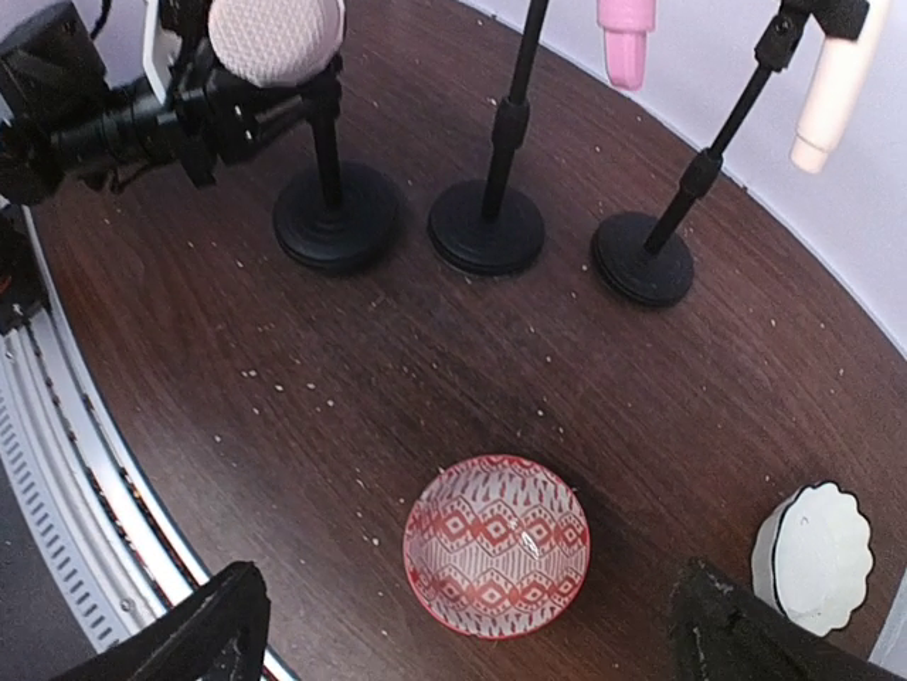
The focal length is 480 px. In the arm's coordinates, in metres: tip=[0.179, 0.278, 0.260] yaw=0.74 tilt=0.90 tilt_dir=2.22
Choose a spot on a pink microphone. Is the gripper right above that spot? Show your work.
Pink microphone: at (628, 20)
Going straight down, the gripper lands at: (432, 579)
Gap right in the image ≈ 0.085 m
Gap up in the image ≈ 0.238 m
Image right, in the arm's axes = (cos(yaw), sin(yaw)) = (cos(0.74), sin(0.74)) = (0.738, 0.674)
Image up, in the arm's axes = (-sin(yaw), cos(yaw)) = (-0.674, 0.738)
Move = gap right × image right + gap up × image up = 0.085 × (0.738, 0.674) + 0.238 × (-0.674, 0.738) = (-0.098, 0.233) m
Goal = tip + move = (0.179, 0.278) + (-0.098, 0.233) = (0.081, 0.511) m
Distance to move = √((-0.098)² + 0.233²) = 0.253 m
Lined up (within 0.02 m)? 0.253 ≥ 0.02, so no
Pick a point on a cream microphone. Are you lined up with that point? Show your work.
Cream microphone: at (275, 43)
Going straight down, the gripper lands at: (432, 579)
Gap right in the image ≈ -0.065 m
Gap up in the image ≈ 0.156 m
Image right, in the arm's axes = (cos(yaw), sin(yaw)) = (cos(0.74), sin(0.74)) = (0.738, 0.674)
Image up, in the arm's axes = (-sin(yaw), cos(yaw)) = (-0.674, 0.738)
Move = gap right × image right + gap up × image up = -0.065 × (0.738, 0.674) + 0.156 × (-0.674, 0.738) = (-0.153, 0.071) m
Goal = tip + move = (0.179, 0.278) + (-0.153, 0.071) = (0.026, 0.349) m
Distance to move = √((-0.153)² + 0.071²) = 0.169 m
Lined up (within 0.02 m)? 0.169 ≥ 0.02, so no
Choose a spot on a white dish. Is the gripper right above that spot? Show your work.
White dish: at (811, 554)
Going straight down, the gripper lands at: (432, 579)
Gap right in the image ≈ 0.344 m
Gap up in the image ≈ -0.020 m, ignoring height (the point only appears above the landing spot because of the viewpoint)
Image right, in the arm's axes = (cos(yaw), sin(yaw)) = (cos(0.74), sin(0.74)) = (0.738, 0.674)
Image up, in the arm's axes = (-sin(yaw), cos(yaw)) = (-0.674, 0.738)
Move = gap right × image right + gap up × image up = 0.344 × (0.738, 0.674) + (-0.020) × (-0.674, 0.738) = (0.267, 0.217) m
Goal = tip + move = (0.179, 0.278) + (0.267, 0.217) = (0.446, 0.495) m
Distance to move = √(0.267² + 0.217²) = 0.344 m
Lined up (within 0.02 m)? 0.344 ≥ 0.02, so no
